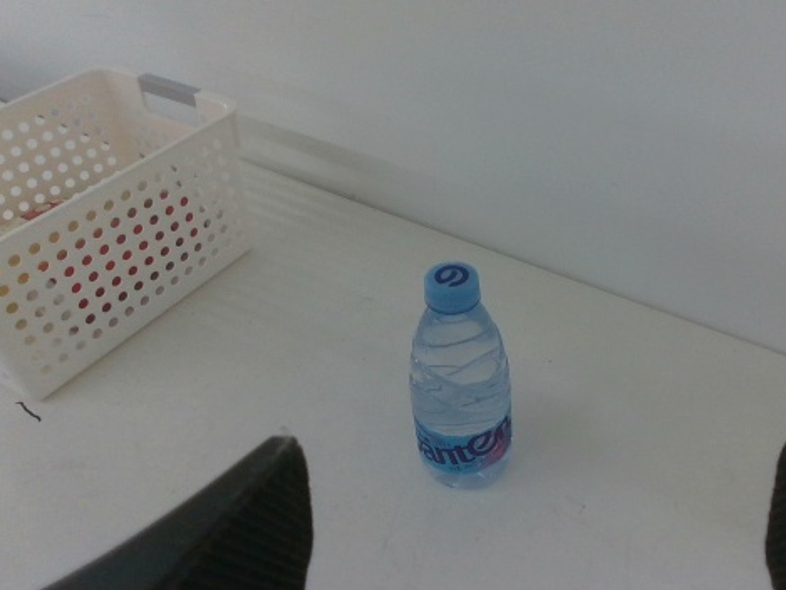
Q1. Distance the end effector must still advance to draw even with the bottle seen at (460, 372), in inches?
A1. about 11.7 inches

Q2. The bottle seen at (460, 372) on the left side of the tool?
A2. yes

